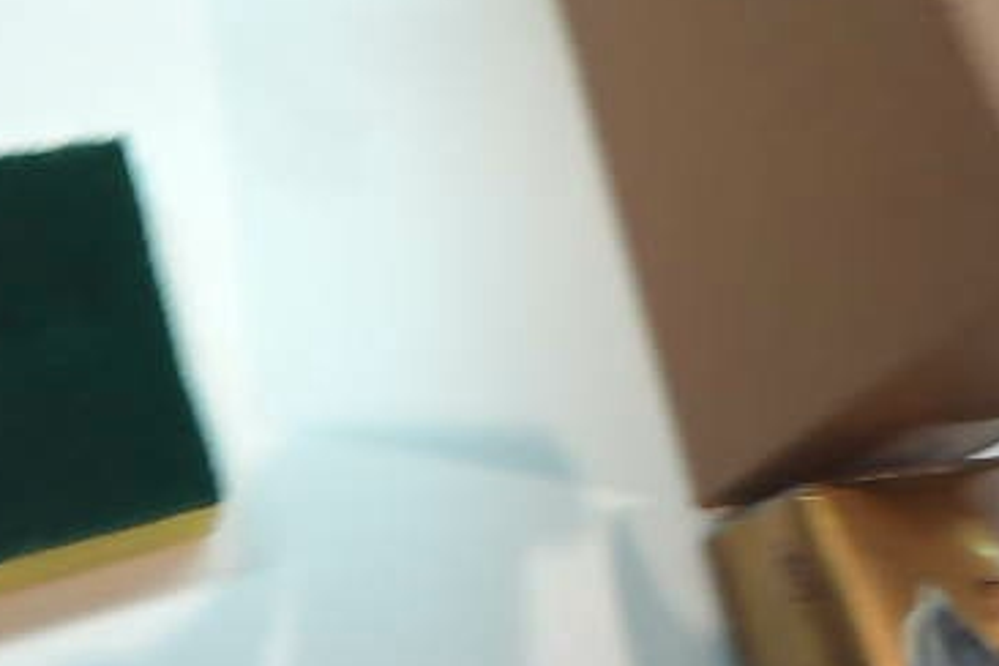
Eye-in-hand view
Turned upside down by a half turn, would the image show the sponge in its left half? no
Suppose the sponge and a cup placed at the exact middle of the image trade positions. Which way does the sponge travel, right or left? right
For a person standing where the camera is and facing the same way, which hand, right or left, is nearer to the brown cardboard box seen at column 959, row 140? right
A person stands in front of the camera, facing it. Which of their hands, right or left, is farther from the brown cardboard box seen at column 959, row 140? right
